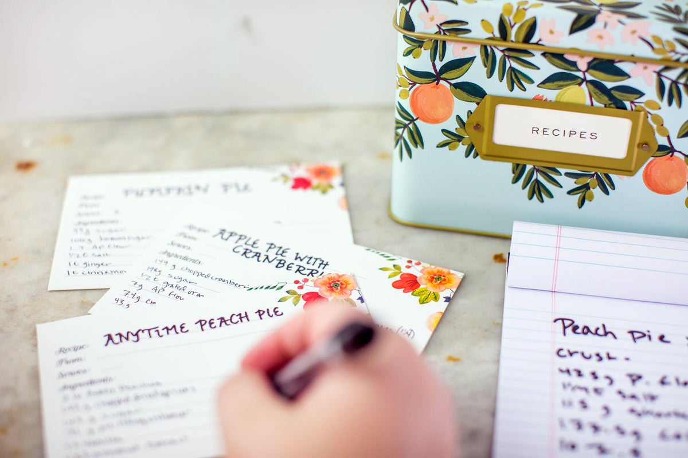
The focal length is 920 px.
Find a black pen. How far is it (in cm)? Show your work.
Position in the image: (320, 358)
Opposite edges: (274, 389), (371, 327)
Size in the image = √((371 − 274)² + (389 − 327)²) = 115 px
Actual size ≈ 3.7 cm
Distance from the camera = focal length × actual size ÷ size in the image = 920 × 3.7 ÷ 115 = 29.6 cm
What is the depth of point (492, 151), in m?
0.39
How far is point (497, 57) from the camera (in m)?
0.37
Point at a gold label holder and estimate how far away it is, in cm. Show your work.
Position in the image: (562, 133)
Opposite edges: (465, 124), (657, 145)
Size in the image = √((657 − 465)² + (145 − 124)²) = 193 px
Actual size ≈ 8.1 cm
Distance from the camera = focal length × actual size ÷ size in the image = 920 × 8.1 ÷ 193 = 38.6 cm
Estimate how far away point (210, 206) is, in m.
0.45
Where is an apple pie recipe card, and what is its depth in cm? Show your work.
Position in the image: (282, 266)
Opposite edges: (136, 261), (455, 288)
Size in the image = √((455 − 136)² + (288 − 261)²) = 320 px
Actual size ≈ 14.1 cm
Distance from the camera = focal length × actual size ÷ size in the image = 920 × 14.1 ÷ 320 = 40.5 cm
